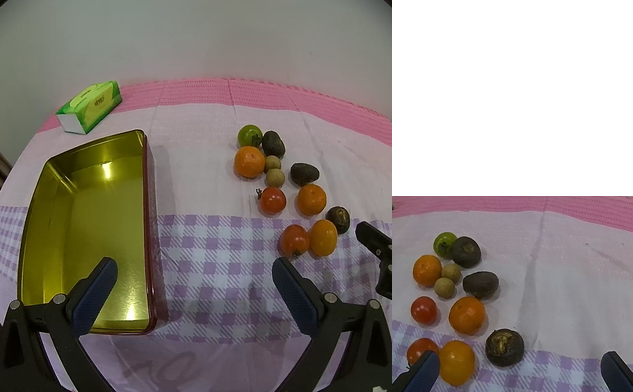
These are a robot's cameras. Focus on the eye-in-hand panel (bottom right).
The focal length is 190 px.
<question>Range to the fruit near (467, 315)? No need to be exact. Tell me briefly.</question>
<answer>That's 178 millimeters.</answer>
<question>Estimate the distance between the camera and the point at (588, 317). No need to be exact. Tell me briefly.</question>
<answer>About 197 millimeters from the camera.</answer>
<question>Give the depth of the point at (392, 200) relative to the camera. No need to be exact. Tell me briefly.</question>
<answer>461 millimeters or so.</answer>
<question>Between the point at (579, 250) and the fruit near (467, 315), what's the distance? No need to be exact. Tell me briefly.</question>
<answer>It's about 181 millimeters.</answer>
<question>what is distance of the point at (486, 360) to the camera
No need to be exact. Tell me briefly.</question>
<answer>178 millimeters.</answer>
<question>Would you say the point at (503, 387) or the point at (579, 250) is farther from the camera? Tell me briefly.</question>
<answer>The point at (579, 250), by depth.</answer>
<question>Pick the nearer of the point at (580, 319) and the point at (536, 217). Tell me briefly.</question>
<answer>Going with the point at (580, 319).</answer>
